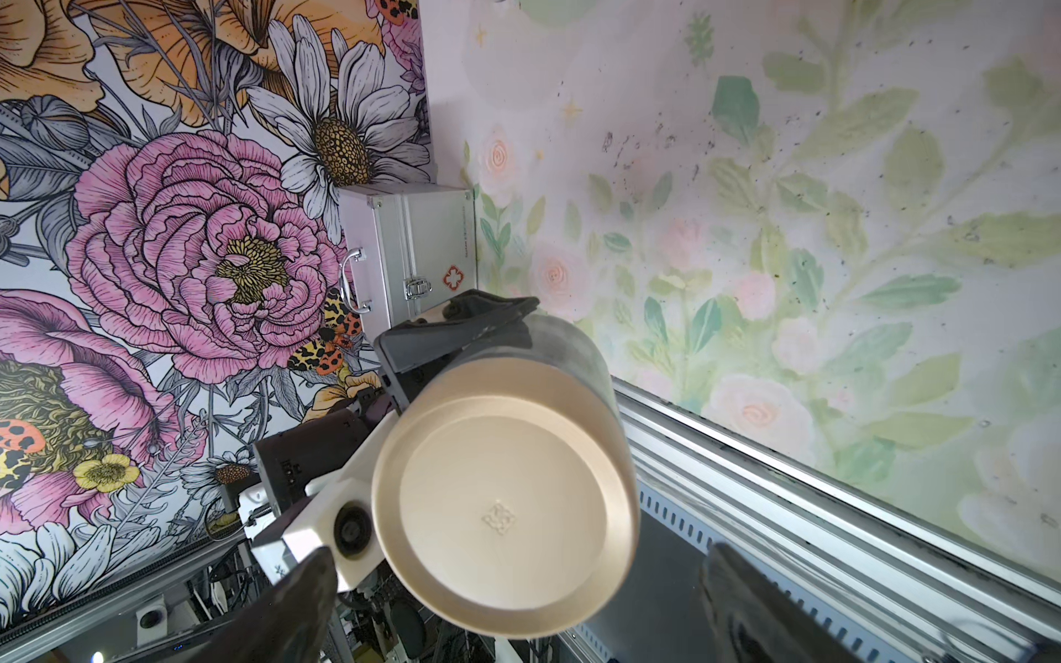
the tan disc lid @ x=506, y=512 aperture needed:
8 cm
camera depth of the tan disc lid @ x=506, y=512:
11 cm
